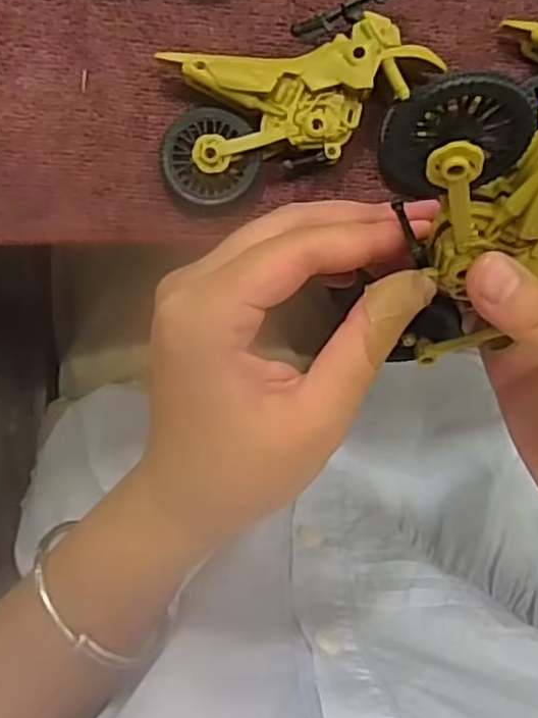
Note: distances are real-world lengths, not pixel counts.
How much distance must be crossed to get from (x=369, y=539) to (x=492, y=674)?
9.6cm

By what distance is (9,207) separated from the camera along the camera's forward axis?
0.28 m

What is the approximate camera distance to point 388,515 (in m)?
0.37

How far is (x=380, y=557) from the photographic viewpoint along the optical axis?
1.131 ft

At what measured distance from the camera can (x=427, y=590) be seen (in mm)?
321

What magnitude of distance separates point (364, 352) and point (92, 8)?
17.6cm

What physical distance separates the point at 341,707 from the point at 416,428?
21.9cm

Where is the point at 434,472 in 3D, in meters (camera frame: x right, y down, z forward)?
(0.096, 0.064, 0.407)

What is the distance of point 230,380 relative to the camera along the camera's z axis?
20.4 centimetres

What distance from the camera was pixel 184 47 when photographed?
0.27 m

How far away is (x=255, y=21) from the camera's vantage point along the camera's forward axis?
274mm

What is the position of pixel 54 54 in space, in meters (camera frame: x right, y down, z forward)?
(-0.081, -0.117, 0.273)

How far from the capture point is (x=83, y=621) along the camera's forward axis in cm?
25.1

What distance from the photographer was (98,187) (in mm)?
275

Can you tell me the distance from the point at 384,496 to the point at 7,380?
0.864 ft

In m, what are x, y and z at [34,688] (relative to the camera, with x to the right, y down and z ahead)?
(-0.079, 0.111, 0.255)
